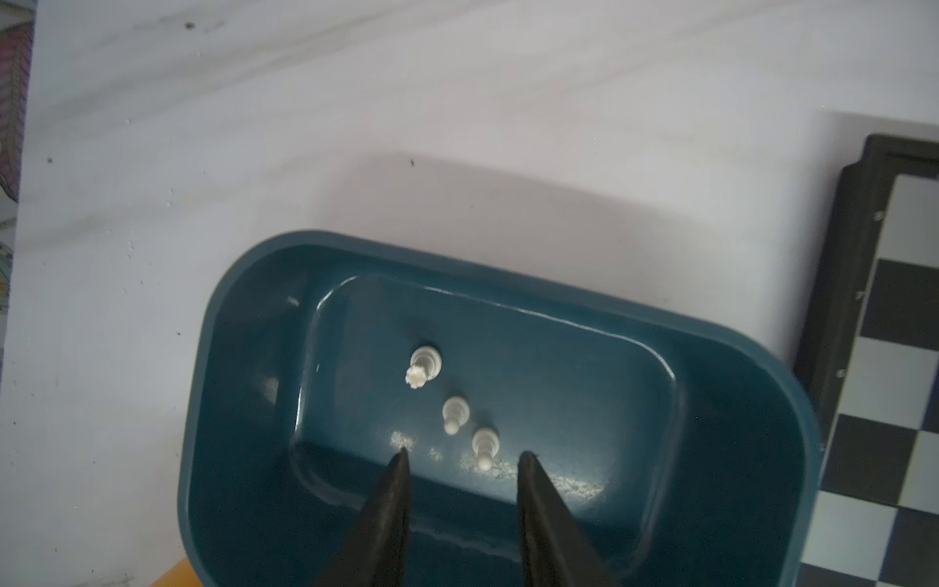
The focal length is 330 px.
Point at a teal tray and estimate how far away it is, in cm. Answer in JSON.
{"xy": [243, 356], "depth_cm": 15.9}
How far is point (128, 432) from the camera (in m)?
0.215
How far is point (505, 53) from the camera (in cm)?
18.3
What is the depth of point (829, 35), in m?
0.167
